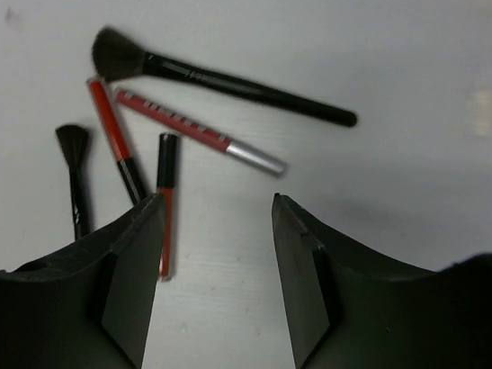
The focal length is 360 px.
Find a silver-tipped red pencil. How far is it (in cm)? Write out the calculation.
Location: (194, 130)
Opposite edges: (113, 93), (284, 171)
Size in the image = √((284 − 113)² + (171 − 93)²) = 188 px
Real size ≈ 13.3 cm
Depth = focal length × real size / size in the image = 360 × 13.3 / 188 = 25.5 cm
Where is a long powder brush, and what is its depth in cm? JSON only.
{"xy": [220, 85], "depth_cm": 24.2}
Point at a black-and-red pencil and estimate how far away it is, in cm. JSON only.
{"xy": [167, 169], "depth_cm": 24.7}
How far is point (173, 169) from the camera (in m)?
0.249
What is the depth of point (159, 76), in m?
0.253
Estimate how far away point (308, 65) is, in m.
0.242
